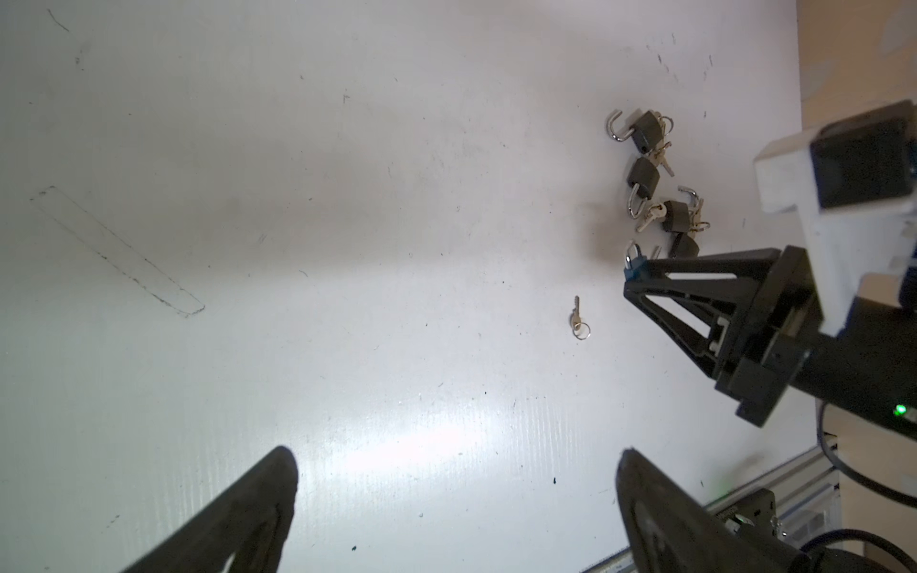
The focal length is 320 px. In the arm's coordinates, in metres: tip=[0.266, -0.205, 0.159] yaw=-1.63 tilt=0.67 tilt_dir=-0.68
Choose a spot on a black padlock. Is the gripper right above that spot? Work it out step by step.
Black padlock: at (676, 223)
Spot straight below the gripper: (367, 375)
Gap right in the picture ≈ 0.323 m
Gap up in the picture ≈ 0.131 m
Picture right, in the arm's axes = (cos(yaw), sin(yaw)) = (cos(-1.63), sin(-1.63)) = (-0.059, -0.998)
Picture up, in the arm's axes = (-sin(yaw), cos(yaw)) = (0.998, -0.059)
Move = gap right × picture right + gap up × picture up = 0.323 × (-0.059, -0.998) + 0.131 × (0.998, -0.059) = (0.112, -0.330) m
Target = tip + move = (0.266, -0.205) + (0.112, -0.330) = (0.378, -0.535) m
Distance to move = √(0.112² + (-0.330)²) = 0.348 m
Lined up (within 0.02 m)? 0.348 ≥ 0.02, so no
